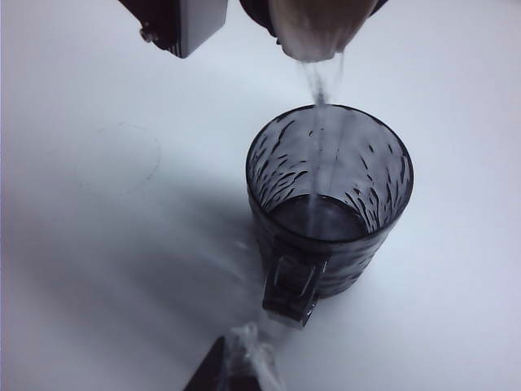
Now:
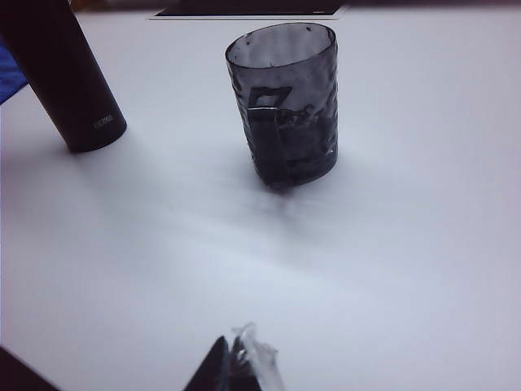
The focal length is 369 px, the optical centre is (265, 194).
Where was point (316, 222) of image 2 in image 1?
[324, 375]
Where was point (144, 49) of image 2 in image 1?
out of view
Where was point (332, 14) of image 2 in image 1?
out of view
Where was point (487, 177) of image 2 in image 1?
out of view
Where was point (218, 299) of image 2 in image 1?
out of view
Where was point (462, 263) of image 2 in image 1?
out of view
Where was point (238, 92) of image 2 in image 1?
[259, 222]
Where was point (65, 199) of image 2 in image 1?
[28, 238]
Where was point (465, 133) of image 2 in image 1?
out of view
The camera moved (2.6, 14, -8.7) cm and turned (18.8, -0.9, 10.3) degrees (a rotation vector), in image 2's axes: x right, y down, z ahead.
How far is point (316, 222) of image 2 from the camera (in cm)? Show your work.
Same point in image 1: (324, 375)
Lens distortion: small
Corrected for the turn = (324, 375) rotated by (-18.8, 0.9, -10.3) degrees = (399, 543)
Shift in y = 543 − 222 = 321 px
Pixels from centre = 543 − 194 = 349 px
Depth = (focal length × move down − pixels from centre × move ahead) / shift = (369 × 14 − 349 × (-8.7)) / 321 = (5166 − (-3036.3)) / 321 = 8202.3 / 321 = 25.6 cm
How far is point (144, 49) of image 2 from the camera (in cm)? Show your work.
Same point in image 1: out of view, so can't triangulate
Depth ≈ 59.5 cm
